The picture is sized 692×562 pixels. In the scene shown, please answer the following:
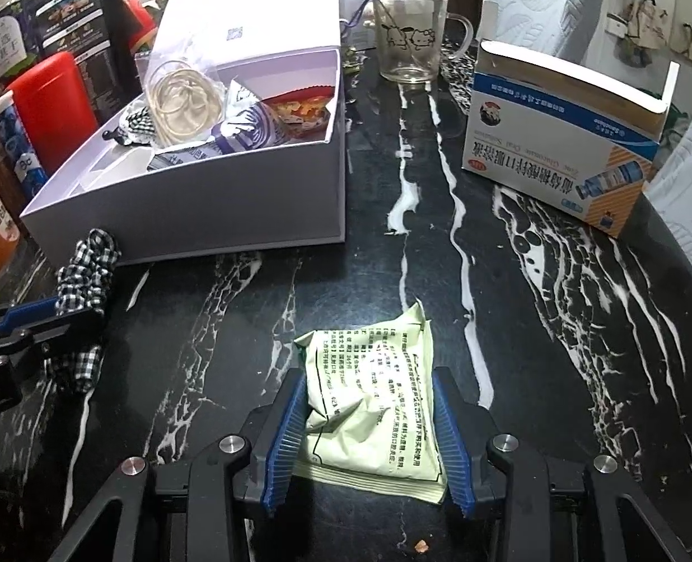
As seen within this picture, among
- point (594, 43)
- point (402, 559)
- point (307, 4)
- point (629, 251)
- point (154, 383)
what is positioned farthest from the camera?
point (594, 43)

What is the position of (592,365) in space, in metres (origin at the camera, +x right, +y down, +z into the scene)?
(0.108, 0.037, 0.120)

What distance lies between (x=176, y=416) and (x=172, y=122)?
21.5 cm

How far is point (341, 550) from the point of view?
0.089 meters

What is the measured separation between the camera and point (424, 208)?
0.195m

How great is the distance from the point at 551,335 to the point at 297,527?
130 mm

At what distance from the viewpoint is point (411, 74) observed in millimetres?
346

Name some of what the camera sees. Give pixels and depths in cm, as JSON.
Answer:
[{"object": "pale green sachet", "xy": [376, 397], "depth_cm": 11.2}]

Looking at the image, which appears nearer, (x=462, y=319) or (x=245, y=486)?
(x=245, y=486)

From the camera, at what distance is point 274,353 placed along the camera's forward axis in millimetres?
142

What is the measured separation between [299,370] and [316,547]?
0.064 meters

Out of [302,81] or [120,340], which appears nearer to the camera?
[120,340]

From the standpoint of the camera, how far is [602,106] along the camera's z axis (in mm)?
127

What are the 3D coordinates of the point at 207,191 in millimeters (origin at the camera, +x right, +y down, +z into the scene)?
(-68, -43, 155)

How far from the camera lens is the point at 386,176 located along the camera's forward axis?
0.220m

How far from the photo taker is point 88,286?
0.493 ft

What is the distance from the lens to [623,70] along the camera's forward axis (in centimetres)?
117.0

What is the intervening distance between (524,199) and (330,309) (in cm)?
14.4
